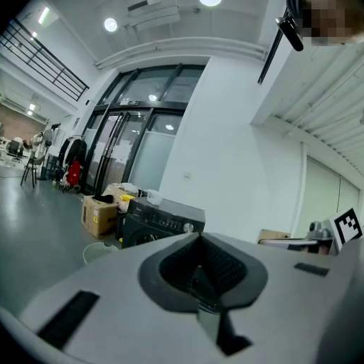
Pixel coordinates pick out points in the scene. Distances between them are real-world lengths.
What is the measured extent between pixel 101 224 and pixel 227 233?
1.779 metres

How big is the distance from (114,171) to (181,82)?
2.780 m

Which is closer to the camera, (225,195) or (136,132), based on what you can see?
(225,195)

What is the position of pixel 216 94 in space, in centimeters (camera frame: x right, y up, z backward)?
(58.9, 165.2, -160.0)

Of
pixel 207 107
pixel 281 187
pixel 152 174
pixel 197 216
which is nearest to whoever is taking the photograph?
pixel 197 216

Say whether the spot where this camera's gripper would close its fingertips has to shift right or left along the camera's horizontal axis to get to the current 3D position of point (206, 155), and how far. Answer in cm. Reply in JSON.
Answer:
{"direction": "right", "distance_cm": 32.9}

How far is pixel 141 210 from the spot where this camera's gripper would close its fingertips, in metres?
0.736

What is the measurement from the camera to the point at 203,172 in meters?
1.555

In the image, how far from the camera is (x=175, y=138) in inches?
65.68

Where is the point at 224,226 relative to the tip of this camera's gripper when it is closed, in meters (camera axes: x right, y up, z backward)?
(0.583, -0.609, -1.324)

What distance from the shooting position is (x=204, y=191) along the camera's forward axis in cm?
153.2

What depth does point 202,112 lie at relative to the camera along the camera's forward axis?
1627mm

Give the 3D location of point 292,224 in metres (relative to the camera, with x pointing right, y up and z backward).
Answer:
(1.797, -0.738, -1.153)

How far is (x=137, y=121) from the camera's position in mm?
2290

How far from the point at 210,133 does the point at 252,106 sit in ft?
3.347

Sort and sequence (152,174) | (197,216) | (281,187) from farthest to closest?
1. (152,174)
2. (281,187)
3. (197,216)

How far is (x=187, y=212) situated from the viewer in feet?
2.824

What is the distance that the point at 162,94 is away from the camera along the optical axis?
7.477 feet

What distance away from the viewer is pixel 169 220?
27.65 inches

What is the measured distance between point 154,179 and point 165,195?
1.825 feet

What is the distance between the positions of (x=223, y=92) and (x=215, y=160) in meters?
1.402

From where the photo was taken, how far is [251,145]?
4.655ft

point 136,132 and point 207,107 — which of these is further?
point 136,132

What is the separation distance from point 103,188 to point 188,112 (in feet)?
8.156

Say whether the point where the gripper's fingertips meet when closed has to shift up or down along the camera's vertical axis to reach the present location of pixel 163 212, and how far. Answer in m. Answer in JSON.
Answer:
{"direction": "down", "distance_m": 0.151}

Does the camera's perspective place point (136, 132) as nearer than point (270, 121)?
No

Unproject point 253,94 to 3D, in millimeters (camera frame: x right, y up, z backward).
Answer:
(1315, 1713, -1443)
